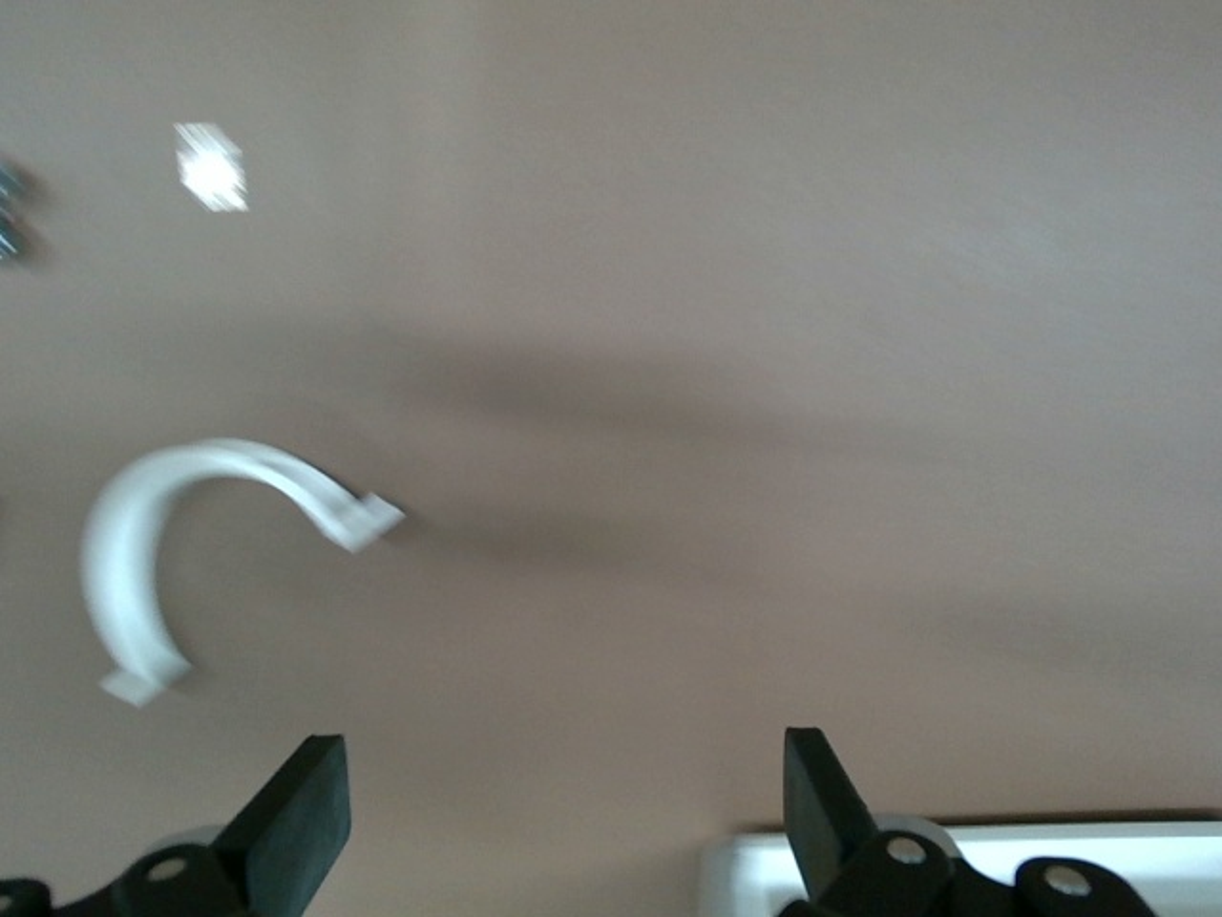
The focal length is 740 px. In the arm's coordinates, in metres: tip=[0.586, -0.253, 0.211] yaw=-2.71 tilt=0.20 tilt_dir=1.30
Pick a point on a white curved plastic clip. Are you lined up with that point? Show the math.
White curved plastic clip: at (128, 514)
Where the gripper would land: (651, 488)
Offset right in the picture ~ -0.290 m
Offset up in the picture ~ -0.018 m
Picture right, in the arm's axes = (cos(yaw), sin(yaw)) = (cos(-2.71), sin(-2.71)) = (-0.908, -0.418)
Picture up, in the arm's axes = (-sin(yaw), cos(yaw)) = (0.418, -0.908)
Move = offset right * picture right + offset up * picture up = -0.290 * (-0.908, -0.418) + (-0.018) * (0.418, -0.908) = (0.256, 0.138) m
Target = tip + move = (0.586, -0.253) + (0.256, 0.138) = (0.842, -0.115) m
Distance to move = sqrt(0.256**2 + 0.138**2) = 0.291 m
Lined up (within 0.02 m)? 0.291 >= 0.02, so no
